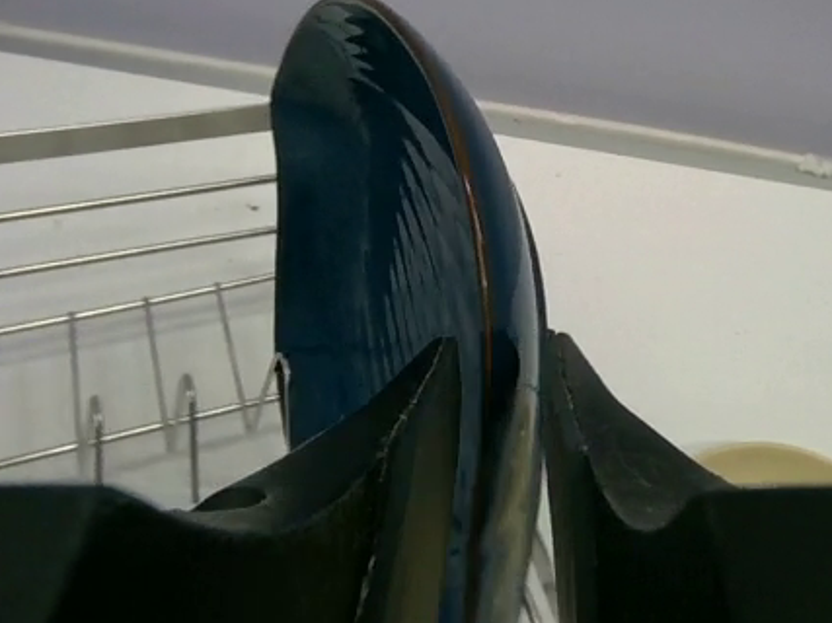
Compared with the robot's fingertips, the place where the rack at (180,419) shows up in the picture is lower.
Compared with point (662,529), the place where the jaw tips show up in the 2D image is higher.
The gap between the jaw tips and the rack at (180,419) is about 23 centimeters.
